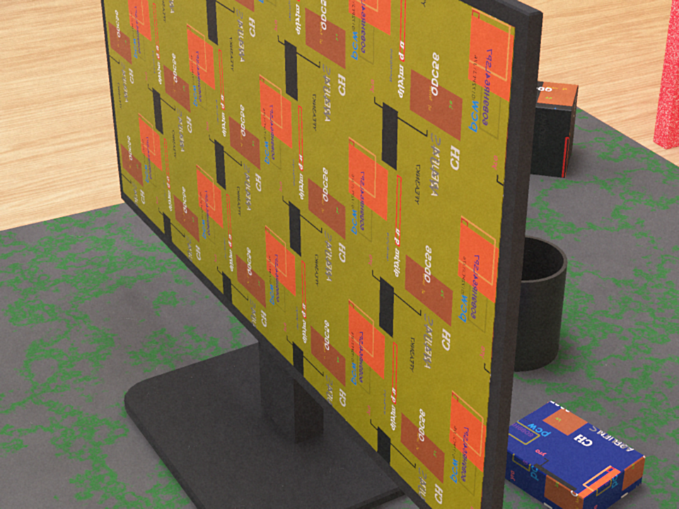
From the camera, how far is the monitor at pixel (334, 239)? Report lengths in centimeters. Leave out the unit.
77.3
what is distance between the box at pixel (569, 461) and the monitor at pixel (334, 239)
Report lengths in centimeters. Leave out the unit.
26.4
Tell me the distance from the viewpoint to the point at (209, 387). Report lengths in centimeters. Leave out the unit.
100.8
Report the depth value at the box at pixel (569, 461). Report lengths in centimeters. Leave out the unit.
90.1
